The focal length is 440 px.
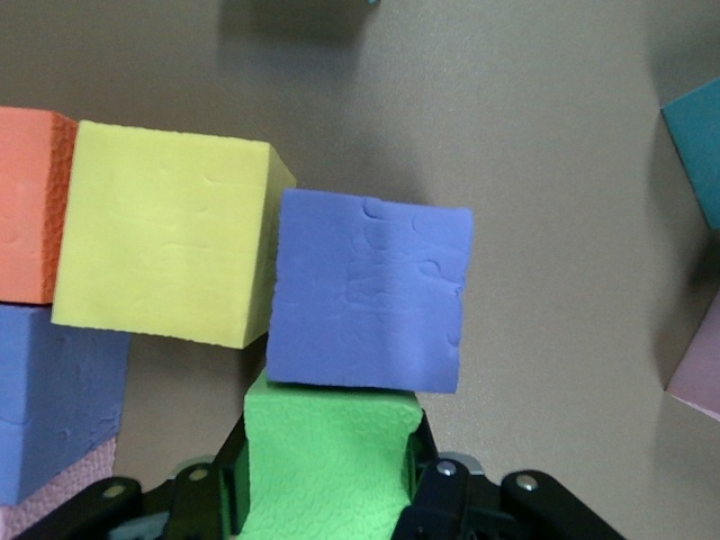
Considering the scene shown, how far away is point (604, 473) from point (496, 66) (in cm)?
18.8

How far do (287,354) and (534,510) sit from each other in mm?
76

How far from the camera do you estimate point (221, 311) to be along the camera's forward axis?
0.428 feet

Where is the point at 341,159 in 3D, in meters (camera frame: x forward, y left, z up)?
(0.190, 0.009, 0.049)

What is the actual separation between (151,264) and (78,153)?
40 mm

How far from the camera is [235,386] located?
0.192 m

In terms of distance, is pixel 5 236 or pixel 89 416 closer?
pixel 5 236

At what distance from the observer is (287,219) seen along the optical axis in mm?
132

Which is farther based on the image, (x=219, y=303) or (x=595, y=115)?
(x=595, y=115)

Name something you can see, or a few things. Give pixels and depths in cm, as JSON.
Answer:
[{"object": "purple block", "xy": [369, 290], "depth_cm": 13.2}, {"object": "green block", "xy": [329, 467], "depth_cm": 13.1}]

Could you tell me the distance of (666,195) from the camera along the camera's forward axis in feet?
0.631

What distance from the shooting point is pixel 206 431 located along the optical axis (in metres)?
0.192

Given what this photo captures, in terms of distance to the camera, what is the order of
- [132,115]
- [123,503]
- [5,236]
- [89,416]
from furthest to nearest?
[132,115], [89,416], [5,236], [123,503]

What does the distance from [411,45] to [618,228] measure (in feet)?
0.402

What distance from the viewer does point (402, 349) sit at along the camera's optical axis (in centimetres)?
13.2

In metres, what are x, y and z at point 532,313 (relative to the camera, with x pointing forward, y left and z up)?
(0.192, -0.075, -0.018)

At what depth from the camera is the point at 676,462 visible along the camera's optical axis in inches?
7.65

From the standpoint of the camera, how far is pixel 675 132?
0.620ft
